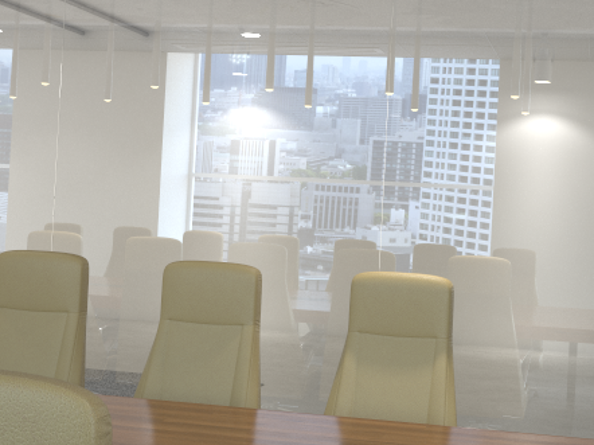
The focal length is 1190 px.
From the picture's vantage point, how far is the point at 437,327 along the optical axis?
16.1 ft

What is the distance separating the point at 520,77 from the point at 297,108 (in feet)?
4.18

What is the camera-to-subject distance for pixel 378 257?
6.70 m

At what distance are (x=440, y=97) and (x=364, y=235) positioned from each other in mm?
884

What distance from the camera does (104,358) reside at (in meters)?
7.11

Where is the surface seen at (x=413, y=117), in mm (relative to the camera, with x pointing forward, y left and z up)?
(6657, -652, 588)

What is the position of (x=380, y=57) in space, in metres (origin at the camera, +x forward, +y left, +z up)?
(6.70, -0.47, 0.93)

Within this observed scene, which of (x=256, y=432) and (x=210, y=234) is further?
(x=210, y=234)

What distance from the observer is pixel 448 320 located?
4909mm

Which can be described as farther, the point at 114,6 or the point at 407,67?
the point at 114,6

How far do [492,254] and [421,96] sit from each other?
0.97 metres

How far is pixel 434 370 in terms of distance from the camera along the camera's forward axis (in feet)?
16.0

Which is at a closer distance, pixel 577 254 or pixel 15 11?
pixel 577 254

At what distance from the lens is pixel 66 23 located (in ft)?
23.6

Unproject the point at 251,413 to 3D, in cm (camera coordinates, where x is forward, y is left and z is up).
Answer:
(435, 16, -69)

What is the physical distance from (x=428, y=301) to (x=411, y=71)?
6.92 feet

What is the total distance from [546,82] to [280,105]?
1.51 m

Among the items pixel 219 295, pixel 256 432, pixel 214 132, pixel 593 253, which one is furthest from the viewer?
pixel 214 132

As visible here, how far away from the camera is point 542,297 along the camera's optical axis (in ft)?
21.2

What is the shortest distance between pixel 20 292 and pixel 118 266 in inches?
71.1

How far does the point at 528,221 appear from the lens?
6.49 metres

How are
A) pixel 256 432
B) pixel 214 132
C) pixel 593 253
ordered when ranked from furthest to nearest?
pixel 214 132, pixel 593 253, pixel 256 432

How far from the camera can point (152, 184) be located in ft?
23.1
